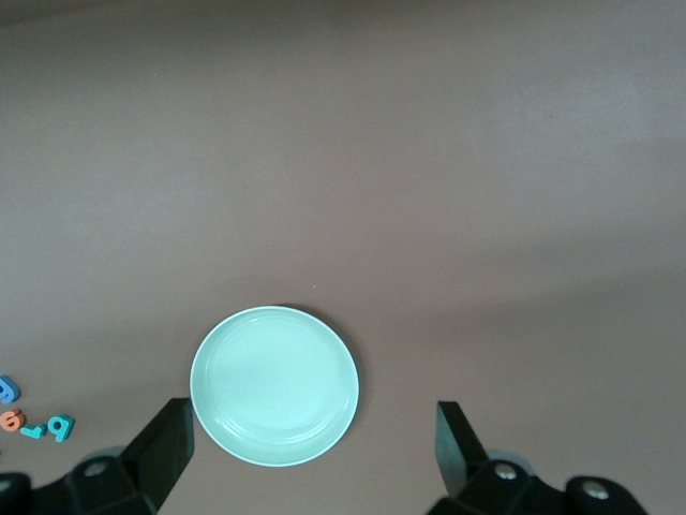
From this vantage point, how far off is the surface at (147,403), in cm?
52.2 cm
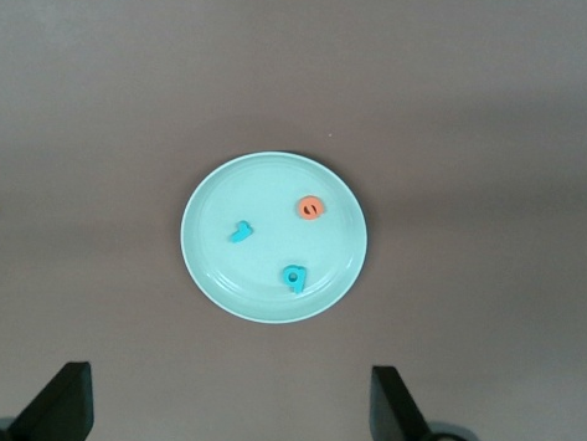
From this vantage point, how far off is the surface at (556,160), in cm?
50.1 cm
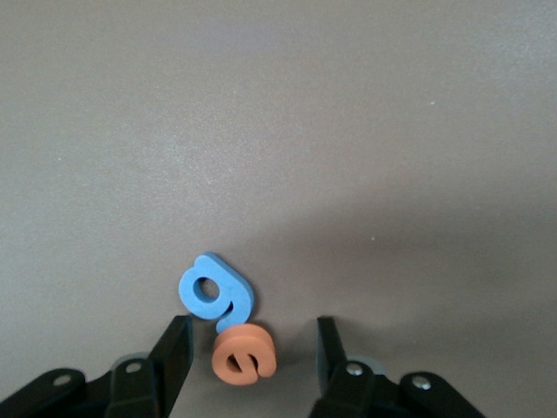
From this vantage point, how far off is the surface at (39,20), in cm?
16.6 cm
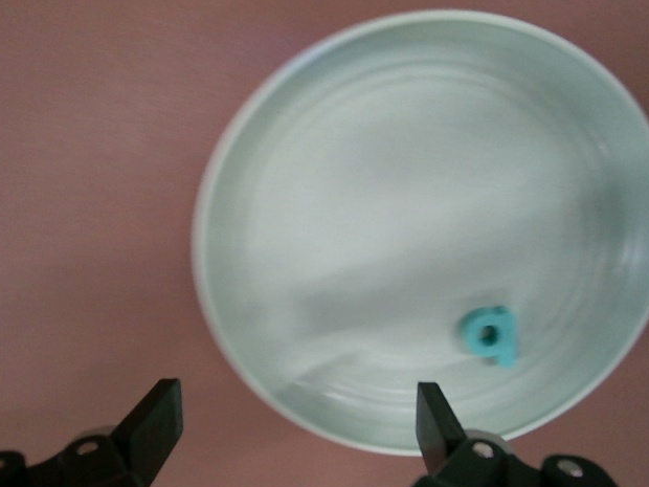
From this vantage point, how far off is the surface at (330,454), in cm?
24.1 cm
